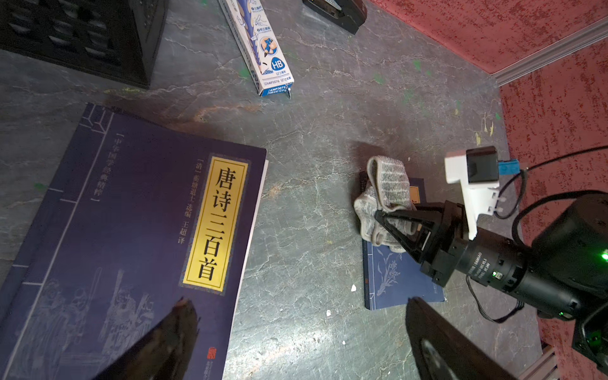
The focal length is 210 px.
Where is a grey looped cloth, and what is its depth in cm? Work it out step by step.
Position in the image: (385, 195)
Opposite edges: (358, 197), (412, 209)
Size in the image = √((412 − 358)² + (209 − 197)²) = 55 px
True size ≈ 7.3 cm
Distance = focal length × true size / size in the image = 210 × 7.3 / 55 = 27.9 cm
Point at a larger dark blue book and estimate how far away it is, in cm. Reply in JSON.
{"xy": [138, 238], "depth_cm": 15.3}
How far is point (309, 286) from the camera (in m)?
0.267
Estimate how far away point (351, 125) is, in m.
0.339
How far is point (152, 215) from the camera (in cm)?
15.8
